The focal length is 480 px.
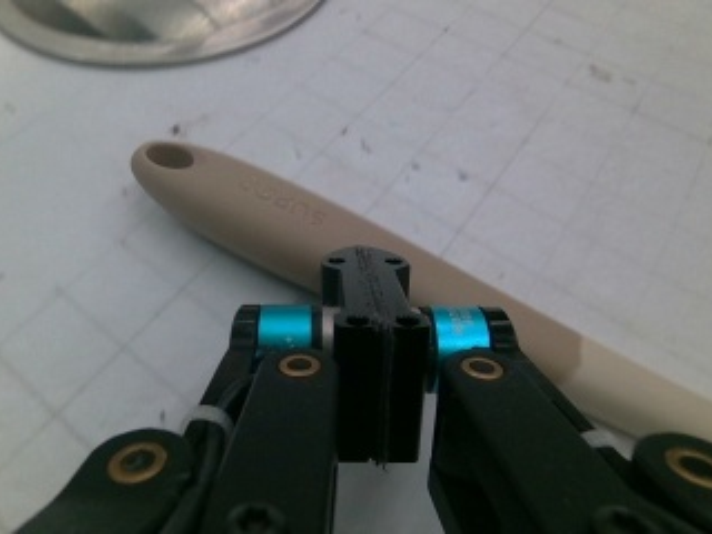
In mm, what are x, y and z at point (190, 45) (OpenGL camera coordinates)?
(-59, 79, -166)

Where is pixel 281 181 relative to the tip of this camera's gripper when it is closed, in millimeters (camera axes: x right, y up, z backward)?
(-18, 29, -6)

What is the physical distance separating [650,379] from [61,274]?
0.143m

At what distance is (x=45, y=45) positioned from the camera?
0.161 m

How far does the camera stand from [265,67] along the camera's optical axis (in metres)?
0.167

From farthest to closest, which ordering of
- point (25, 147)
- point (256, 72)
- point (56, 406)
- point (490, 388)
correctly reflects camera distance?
point (256, 72), point (25, 147), point (56, 406), point (490, 388)

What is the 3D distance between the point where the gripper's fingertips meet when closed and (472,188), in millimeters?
56

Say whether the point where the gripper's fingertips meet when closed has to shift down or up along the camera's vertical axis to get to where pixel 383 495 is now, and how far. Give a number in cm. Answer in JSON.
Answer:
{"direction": "down", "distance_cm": 4.0}

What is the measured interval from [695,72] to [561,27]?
0.048 m

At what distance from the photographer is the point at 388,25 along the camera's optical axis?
0.604 ft

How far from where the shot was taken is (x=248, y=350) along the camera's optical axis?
7.4 cm

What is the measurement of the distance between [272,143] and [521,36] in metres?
0.107

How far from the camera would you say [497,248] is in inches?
5.34

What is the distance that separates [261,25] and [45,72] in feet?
0.255

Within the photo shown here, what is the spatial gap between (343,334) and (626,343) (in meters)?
0.086

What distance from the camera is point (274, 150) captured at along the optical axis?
0.147 meters

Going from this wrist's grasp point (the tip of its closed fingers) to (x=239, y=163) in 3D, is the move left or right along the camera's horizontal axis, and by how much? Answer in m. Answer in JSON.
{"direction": "left", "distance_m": 0.029}

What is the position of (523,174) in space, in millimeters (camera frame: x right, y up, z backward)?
(50, 28, -150)

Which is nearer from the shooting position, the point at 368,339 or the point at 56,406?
the point at 368,339

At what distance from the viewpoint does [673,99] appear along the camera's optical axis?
0.569 ft

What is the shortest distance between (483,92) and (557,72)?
0.030 meters

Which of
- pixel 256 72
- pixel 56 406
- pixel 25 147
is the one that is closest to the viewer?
pixel 56 406

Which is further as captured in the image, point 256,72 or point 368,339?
point 256,72

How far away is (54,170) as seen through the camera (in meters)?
0.137

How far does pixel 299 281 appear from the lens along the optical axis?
11.0 centimetres

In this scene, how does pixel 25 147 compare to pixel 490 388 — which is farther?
pixel 25 147

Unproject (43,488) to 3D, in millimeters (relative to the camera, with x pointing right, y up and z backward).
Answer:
(-65, -46, -95)
